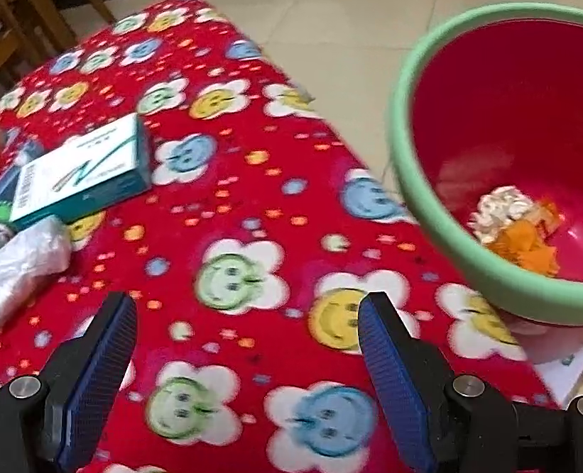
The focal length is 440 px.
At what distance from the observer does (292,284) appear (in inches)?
6.97

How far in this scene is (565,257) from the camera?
401mm

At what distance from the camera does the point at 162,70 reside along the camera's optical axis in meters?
0.300

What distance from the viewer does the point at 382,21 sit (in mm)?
1214

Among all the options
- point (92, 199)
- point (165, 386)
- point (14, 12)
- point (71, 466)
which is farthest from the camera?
point (14, 12)

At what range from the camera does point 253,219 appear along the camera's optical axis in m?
0.198

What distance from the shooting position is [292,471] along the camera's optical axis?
136 millimetres

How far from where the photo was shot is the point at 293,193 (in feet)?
0.658

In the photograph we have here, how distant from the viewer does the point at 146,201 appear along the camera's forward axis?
0.224 meters

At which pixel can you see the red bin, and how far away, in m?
(562, 161), 0.381 m

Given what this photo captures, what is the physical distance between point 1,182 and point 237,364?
0.742ft

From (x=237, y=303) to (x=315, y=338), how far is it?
36mm

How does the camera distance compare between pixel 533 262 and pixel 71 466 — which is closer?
pixel 71 466

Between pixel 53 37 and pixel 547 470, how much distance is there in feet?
5.381

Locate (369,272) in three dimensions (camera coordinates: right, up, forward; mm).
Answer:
(31, -15, 172)

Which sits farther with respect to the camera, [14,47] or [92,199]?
[14,47]

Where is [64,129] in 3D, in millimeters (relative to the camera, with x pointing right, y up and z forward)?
(-172, 79, 294)

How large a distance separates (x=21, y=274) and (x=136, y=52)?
227 millimetres
